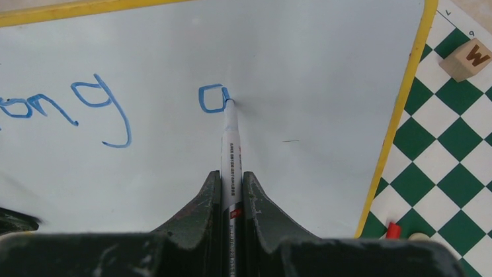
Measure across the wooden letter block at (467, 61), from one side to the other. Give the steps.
True span: about 3.2 cm
Opposite edges: (457, 48), (477, 72)
Span in the image = sqrt((477 - 457)^2 + (72 - 48)^2) = 31 px
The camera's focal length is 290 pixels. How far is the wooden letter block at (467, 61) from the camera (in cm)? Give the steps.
Distance = focal length * true span / span in the image = 290 * 3.2 / 31 = 29.9 cm
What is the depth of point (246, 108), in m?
0.180
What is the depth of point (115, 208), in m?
0.265
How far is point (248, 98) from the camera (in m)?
0.174
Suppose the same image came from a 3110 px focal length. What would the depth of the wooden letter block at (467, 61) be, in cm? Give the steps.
Distance = focal length * true span / span in the image = 3110 * 3.2 / 31 = 321.0 cm
